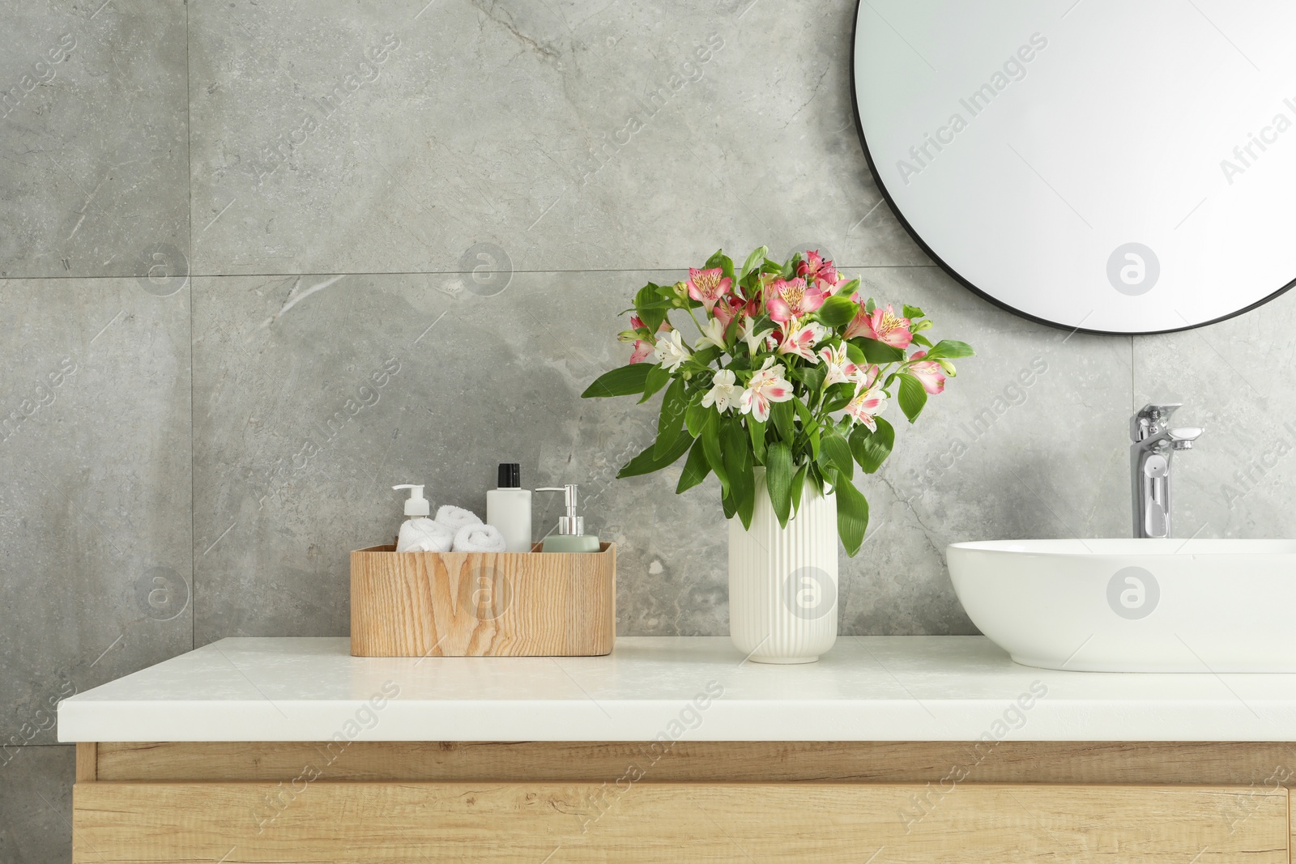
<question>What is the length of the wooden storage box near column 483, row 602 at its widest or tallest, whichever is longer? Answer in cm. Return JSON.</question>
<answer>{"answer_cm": 31}</answer>
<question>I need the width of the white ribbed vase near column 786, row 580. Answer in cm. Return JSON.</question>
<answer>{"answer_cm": 12}</answer>
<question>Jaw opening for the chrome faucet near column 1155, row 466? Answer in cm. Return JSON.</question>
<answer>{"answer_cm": 5}</answer>
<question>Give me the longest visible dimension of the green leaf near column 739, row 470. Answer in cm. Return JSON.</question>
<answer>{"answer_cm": 13}</answer>
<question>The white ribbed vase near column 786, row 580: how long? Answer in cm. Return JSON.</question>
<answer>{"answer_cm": 20}</answer>
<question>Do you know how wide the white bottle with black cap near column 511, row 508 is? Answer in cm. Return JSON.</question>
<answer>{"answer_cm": 6}</answer>
